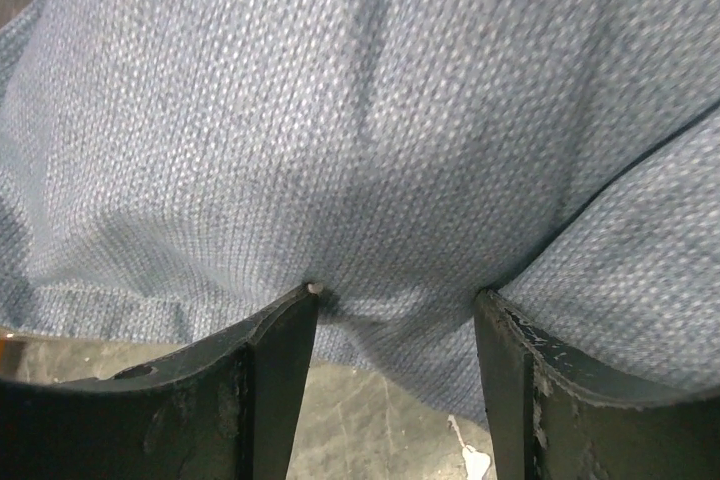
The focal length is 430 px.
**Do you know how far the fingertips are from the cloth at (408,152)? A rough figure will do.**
5 cm

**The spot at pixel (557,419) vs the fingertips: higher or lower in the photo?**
lower

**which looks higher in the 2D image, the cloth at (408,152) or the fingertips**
the cloth at (408,152)

